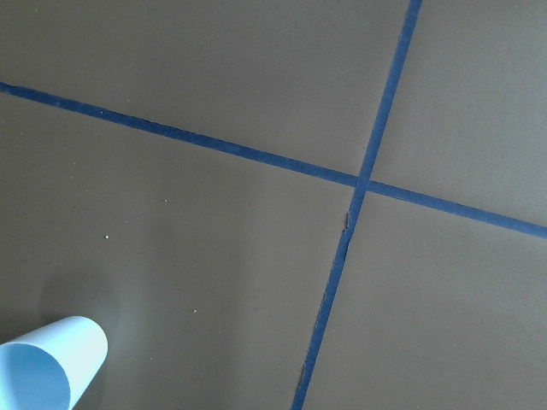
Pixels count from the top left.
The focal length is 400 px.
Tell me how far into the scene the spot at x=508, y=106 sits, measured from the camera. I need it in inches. 13.6
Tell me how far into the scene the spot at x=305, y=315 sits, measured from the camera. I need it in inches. 14.5
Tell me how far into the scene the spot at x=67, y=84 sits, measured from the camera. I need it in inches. 14.2
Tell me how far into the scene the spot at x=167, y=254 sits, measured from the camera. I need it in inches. 14.6
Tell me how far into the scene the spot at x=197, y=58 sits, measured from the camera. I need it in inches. 13.9
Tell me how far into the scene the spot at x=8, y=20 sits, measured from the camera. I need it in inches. 14.1
